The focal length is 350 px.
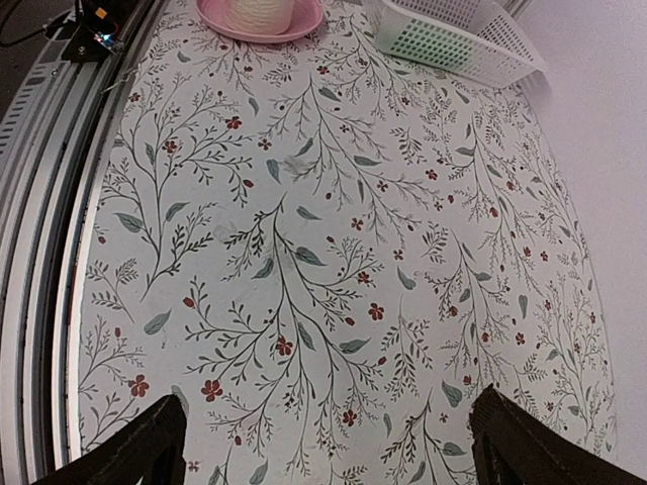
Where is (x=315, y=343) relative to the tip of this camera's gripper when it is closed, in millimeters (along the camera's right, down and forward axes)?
(-9, 40, 206)

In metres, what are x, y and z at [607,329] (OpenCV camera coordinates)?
(0.467, 0.149, 0.424)

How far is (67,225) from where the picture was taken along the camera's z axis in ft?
0.919

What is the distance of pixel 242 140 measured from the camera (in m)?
0.358

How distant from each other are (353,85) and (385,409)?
0.403 meters

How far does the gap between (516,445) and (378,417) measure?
0.810ft

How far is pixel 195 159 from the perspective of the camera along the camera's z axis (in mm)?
334

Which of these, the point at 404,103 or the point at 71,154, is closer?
the point at 71,154

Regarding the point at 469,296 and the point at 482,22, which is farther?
the point at 482,22

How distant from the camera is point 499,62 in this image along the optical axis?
47.8 centimetres

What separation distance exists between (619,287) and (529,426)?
1.801 ft

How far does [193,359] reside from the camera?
0.263m

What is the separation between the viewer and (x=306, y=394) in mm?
278

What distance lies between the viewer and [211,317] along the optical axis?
0.922 feet

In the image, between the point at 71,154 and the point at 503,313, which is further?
the point at 503,313

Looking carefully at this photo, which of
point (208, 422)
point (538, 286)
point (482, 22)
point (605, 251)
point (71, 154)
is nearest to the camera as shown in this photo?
point (208, 422)

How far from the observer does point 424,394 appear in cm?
30.7

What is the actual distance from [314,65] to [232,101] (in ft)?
0.463

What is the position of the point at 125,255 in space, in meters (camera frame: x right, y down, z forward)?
(-0.181, 0.014, 0.278)

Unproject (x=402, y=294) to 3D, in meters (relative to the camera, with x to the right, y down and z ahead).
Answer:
(0.079, 0.056, 0.342)

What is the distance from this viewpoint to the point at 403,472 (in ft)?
0.888

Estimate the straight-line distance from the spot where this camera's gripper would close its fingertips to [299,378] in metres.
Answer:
0.202

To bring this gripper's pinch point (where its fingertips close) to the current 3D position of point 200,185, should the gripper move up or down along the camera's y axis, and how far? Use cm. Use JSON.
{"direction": "up", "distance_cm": 10.6}

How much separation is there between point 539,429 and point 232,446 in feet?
0.835

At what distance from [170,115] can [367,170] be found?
23.6cm

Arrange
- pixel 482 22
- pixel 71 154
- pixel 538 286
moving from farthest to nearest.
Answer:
1. pixel 482 22
2. pixel 538 286
3. pixel 71 154

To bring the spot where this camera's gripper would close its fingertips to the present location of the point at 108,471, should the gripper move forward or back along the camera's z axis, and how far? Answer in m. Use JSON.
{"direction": "back", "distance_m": 0.041}
